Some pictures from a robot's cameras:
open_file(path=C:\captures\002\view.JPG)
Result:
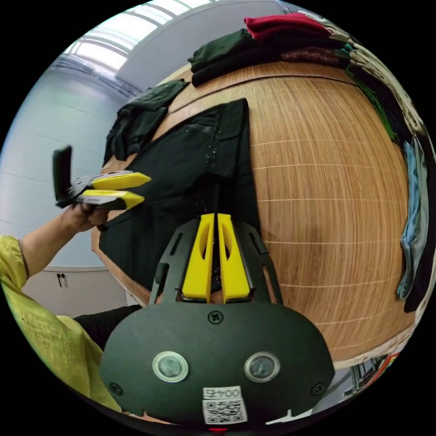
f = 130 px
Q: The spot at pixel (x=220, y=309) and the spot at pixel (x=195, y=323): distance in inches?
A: 0.5 inches
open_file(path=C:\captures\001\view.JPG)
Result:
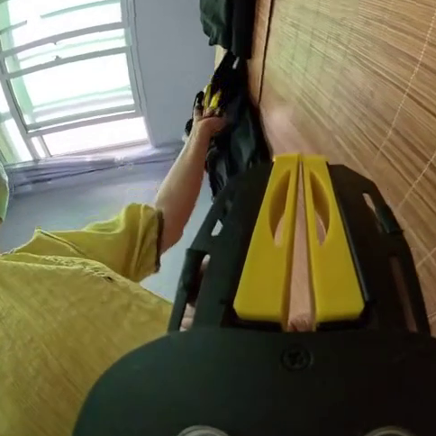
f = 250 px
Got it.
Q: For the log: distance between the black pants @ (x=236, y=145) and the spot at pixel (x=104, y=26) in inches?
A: 71.9 inches
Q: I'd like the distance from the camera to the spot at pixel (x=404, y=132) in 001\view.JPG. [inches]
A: 6.6 inches
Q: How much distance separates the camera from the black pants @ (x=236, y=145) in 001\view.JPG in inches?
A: 27.6 inches
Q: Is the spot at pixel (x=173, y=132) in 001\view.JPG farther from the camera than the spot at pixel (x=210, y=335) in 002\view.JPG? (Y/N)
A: Y
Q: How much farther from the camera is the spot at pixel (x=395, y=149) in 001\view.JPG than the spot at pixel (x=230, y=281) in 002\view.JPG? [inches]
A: 4.7 inches
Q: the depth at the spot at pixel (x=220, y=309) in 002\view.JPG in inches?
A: 1.9 inches
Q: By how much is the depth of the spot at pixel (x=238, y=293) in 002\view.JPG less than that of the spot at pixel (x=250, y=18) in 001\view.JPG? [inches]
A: 16.7 inches
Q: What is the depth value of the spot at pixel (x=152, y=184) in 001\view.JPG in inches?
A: 107.7 inches
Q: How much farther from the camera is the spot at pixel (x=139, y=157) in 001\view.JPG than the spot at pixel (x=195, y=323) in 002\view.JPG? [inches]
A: 105.1 inches
